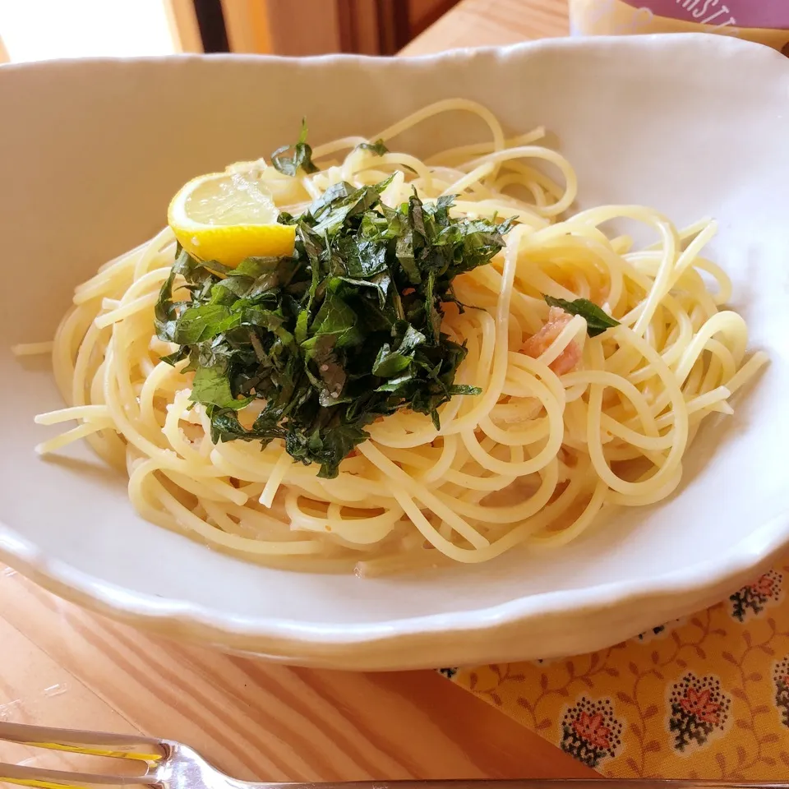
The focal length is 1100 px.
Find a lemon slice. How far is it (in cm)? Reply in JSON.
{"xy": [229, 218], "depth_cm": 30.4}
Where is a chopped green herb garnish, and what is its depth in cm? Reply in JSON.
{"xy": [328, 321], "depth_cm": 28.1}
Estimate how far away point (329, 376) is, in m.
0.281
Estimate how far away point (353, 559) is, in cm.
30.1
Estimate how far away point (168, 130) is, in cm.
35.7
